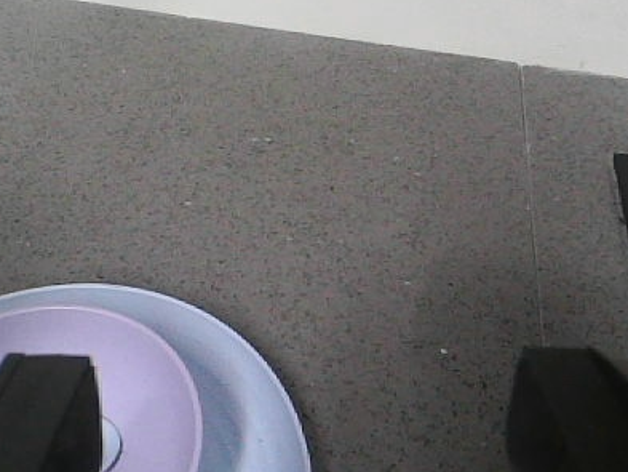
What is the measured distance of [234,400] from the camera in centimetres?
37.6

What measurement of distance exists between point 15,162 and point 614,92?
43.6 cm

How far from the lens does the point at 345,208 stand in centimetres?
49.6

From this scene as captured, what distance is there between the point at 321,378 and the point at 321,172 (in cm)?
15.8

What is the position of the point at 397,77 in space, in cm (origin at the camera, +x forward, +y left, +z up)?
(59.8, -6.3, 12.1)

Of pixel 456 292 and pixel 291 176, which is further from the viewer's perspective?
pixel 291 176

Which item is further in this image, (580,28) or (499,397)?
(580,28)

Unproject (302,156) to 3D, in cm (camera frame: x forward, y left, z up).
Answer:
(52.8, 0.8, 5.4)

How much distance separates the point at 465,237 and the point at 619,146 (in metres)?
0.15

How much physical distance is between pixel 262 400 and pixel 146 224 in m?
0.15

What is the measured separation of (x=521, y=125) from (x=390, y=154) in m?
0.10

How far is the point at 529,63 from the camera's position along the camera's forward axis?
2.037 feet

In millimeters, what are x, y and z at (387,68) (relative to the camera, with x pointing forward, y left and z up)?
(605, -57, 130)

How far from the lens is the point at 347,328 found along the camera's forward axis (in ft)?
1.42

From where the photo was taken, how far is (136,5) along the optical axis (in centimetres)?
63.8

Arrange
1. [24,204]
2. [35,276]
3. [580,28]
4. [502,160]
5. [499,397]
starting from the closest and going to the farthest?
[499,397] < [35,276] < [24,204] < [502,160] < [580,28]

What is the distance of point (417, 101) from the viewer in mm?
577

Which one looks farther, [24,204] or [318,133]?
[318,133]

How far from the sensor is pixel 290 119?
1.820 feet

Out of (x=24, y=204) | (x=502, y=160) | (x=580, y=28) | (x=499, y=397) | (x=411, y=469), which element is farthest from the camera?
(x=580, y=28)

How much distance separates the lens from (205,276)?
45.2cm

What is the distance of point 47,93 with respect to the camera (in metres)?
0.56

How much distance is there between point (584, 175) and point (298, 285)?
0.22 metres
